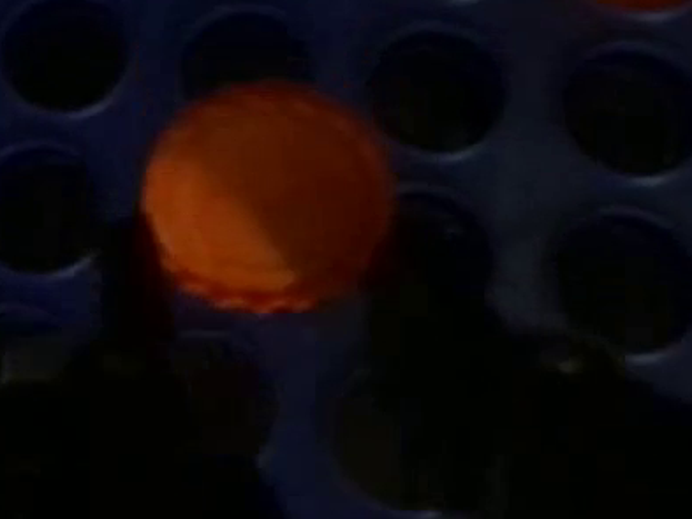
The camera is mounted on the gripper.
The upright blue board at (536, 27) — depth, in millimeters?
247 millimeters
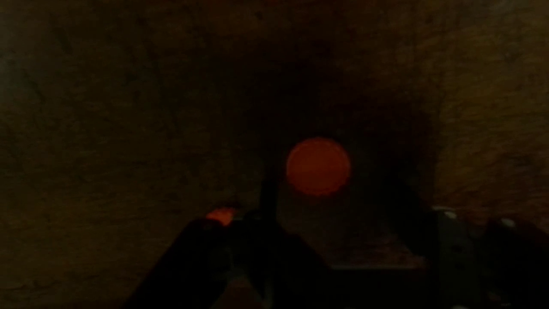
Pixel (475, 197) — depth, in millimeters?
163 millimeters
